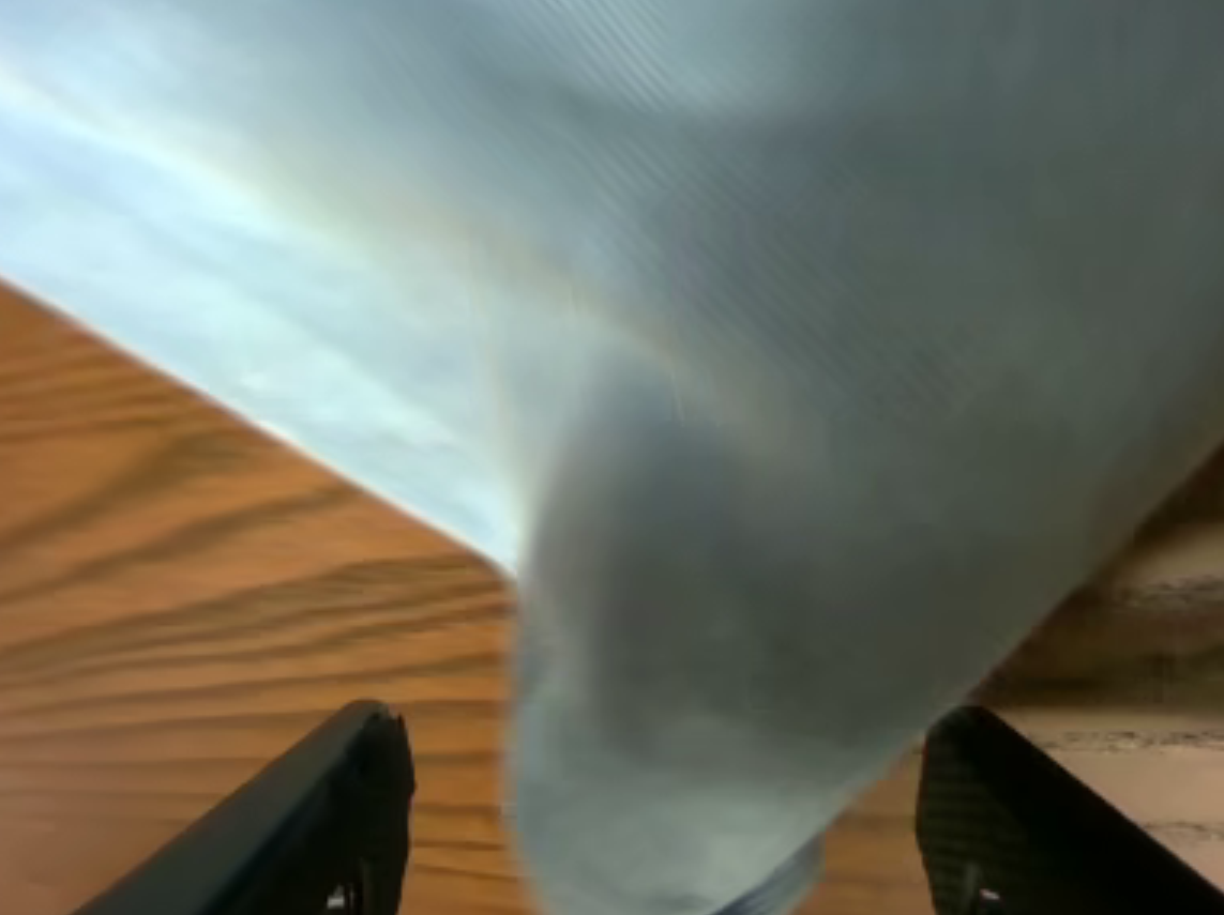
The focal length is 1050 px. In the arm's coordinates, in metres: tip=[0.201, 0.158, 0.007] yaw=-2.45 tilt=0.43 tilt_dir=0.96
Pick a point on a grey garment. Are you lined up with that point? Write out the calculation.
Grey garment: pixel (753, 178)
Where the gripper would land: (755, 586)
Gap right in the picture ≈ -0.003 m
Gap up in the picture ≈ 0.047 m
Picture right, in the arm's axes = (cos(yaw), sin(yaw)) = (cos(-2.45), sin(-2.45)) = (-0.770, -0.638)
Picture up, in the arm's axes = (-sin(yaw), cos(yaw)) = (0.638, -0.770)
Move = gap right × picture right + gap up × picture up = -0.003 × (-0.770, -0.638) + 0.047 × (0.638, -0.770) = (0.032, -0.034) m
Goal = tip + move = (0.201, 0.158) + (0.032, -0.034) = (0.233, 0.124) m
Length of the move = √(0.032² + (-0.034)²) = 0.047 m
Lined up (within 0.02 m)? 0.047 ≥ 0.02, so no
